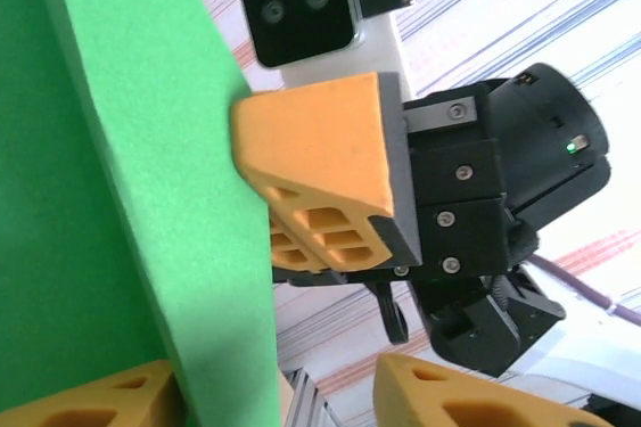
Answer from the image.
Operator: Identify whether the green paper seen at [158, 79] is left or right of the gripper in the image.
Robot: left
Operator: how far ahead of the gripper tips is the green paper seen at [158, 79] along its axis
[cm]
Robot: 1.0
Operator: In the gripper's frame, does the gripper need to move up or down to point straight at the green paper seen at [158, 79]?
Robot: up
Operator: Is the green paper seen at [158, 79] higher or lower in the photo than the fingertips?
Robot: higher
